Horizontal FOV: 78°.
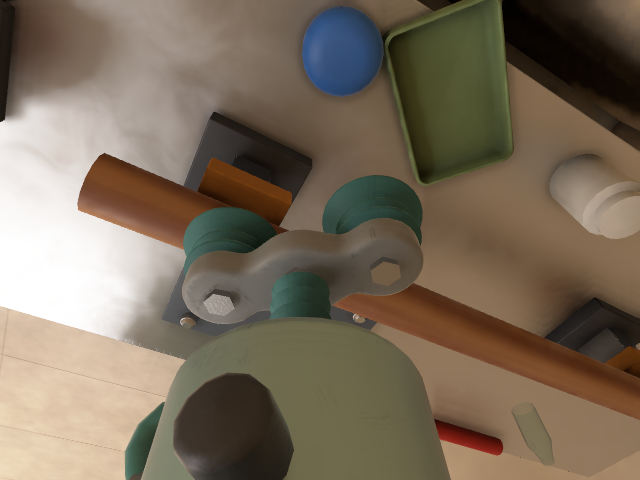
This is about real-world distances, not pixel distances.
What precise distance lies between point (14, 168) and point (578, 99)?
136.8cm

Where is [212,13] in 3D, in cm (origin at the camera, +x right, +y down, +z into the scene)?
(-8.4, -17.8, 31.3)

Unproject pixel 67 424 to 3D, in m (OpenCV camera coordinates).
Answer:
(-1.306, 0.954, 2.062)

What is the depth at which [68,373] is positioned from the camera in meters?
1.828

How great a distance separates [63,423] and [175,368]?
0.783 m

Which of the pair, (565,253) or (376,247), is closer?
(376,247)

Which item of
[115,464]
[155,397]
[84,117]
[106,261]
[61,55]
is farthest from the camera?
[115,464]

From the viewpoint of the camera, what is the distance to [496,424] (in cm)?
66.7

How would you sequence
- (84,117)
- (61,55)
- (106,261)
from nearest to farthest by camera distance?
(61,55) → (84,117) → (106,261)

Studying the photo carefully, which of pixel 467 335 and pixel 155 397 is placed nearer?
pixel 467 335

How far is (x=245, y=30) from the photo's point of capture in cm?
32.0

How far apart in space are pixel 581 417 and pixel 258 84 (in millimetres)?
724

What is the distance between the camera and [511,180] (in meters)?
0.405

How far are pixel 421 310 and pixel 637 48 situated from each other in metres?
0.374

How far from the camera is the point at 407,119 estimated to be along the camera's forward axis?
14.27 inches

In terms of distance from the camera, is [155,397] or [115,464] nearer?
[155,397]

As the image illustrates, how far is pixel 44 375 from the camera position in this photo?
72.10 inches

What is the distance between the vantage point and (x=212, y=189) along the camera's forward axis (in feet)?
1.006

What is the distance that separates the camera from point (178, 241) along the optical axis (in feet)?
0.922

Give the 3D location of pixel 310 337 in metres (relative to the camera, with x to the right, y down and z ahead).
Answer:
(-0.002, 0.016, 0.065)

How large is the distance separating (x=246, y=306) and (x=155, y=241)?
1.165 feet

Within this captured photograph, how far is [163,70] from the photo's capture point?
0.336 metres

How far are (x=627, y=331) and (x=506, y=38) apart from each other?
2.679ft
